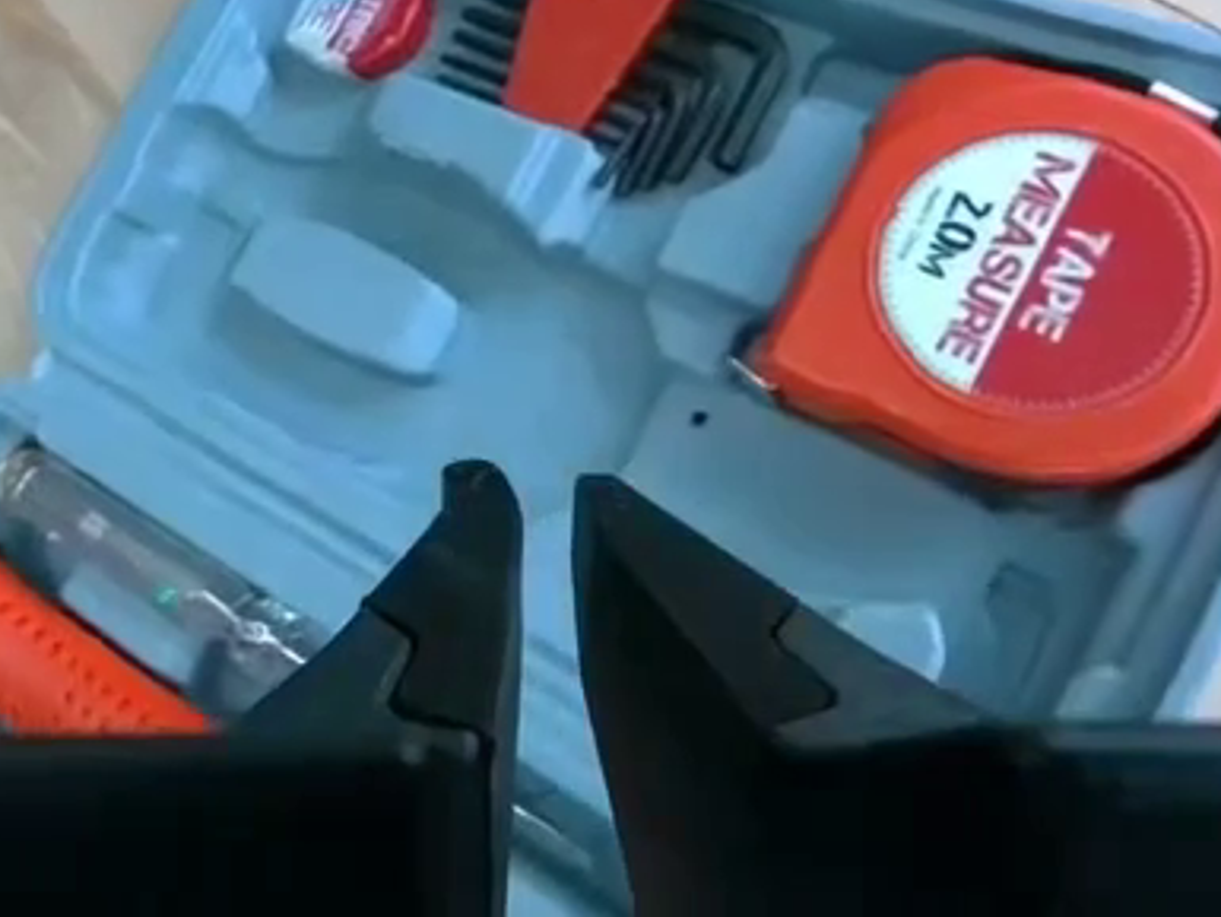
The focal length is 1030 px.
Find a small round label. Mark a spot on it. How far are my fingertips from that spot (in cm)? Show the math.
Where the fingertips would meet: at (561, 525), depth ≈ 10.9 cm
Small round label: at (1019, 264), depth ≈ 14.5 cm
Ahead = object depth - fingertip depth = 14.5 - 10.9 = 3.6 cm
Right of the fingertips ≈ 6.9 cm
Down from the fingertips ≈ -3.1 cm
Straight-line distance = √(ahead² + right² + down²) = √(3.6² + 6.9² + (-3.1)²) = 8.4 cm
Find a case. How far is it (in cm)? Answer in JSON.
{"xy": [236, 283], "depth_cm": 20.7}
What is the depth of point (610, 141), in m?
0.189
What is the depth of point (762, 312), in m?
0.167
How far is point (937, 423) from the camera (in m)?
0.144
